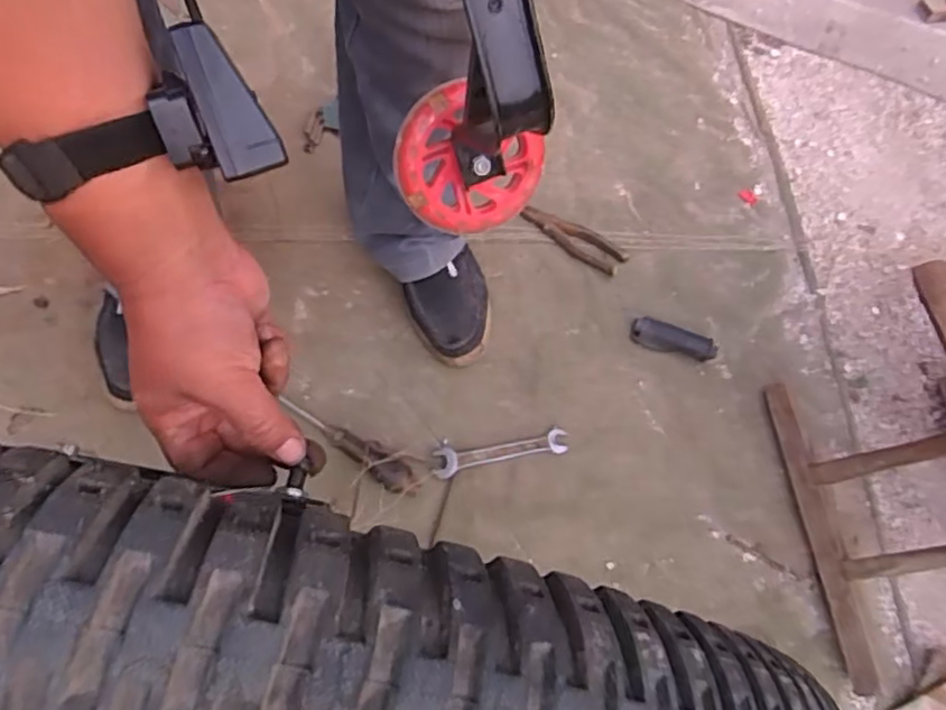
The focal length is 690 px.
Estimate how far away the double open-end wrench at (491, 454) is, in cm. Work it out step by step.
Opposite edges: (431, 465), (568, 445)
True size across the line of sight: about 15.9 cm
Apparent size = sqrt((568 - 431)^2 + (465 - 445)^2) = 138 px
Distance = focal length * true size / apparent size = 690 * 15.9 / 138 = 79.5 cm
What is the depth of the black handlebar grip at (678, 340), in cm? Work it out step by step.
Opposite edges: (629, 327), (717, 353)
True size across the line of sight: about 11.3 cm
Apparent size = sqrt((717 - 629)^2 + (353 - 327)^2) = 92 px
Distance = focal length * true size / apparent size = 690 * 11.3 / 92 = 84.8 cm
